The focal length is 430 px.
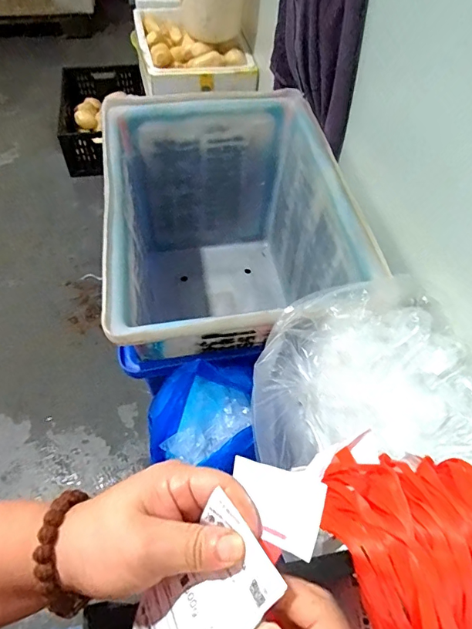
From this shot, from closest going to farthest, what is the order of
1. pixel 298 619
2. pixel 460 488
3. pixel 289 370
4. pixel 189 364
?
pixel 298 619
pixel 460 488
pixel 289 370
pixel 189 364

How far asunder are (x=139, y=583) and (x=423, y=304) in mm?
685

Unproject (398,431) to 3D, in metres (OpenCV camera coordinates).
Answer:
(0.268, 0.193, 0.712)

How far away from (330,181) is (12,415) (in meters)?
1.216

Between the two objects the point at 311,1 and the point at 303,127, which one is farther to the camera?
the point at 303,127

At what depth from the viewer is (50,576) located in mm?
236

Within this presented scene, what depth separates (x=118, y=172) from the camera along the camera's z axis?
1.106 metres

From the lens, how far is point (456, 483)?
1.199 ft

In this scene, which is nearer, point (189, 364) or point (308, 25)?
point (189, 364)

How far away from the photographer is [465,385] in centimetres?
68.1

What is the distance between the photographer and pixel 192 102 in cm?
121.6

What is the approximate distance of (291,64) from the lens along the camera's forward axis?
47.36 inches

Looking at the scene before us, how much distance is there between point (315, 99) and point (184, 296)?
0.753 m

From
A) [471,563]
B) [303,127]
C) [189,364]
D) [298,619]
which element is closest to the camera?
[298,619]

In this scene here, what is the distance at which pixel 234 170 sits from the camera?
4.700 ft

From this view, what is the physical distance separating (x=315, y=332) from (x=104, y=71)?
2.162 meters

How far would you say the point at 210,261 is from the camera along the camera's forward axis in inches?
63.09

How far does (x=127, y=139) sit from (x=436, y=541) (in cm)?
121.1

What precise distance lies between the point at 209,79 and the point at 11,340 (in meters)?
1.277

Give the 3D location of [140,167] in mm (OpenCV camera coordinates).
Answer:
(-293, -452, 1323)

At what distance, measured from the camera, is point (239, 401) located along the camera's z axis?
0.864 m

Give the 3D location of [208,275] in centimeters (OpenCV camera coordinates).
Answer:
(-9.9, -14.1, 156.4)

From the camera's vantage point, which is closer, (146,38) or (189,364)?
(189,364)
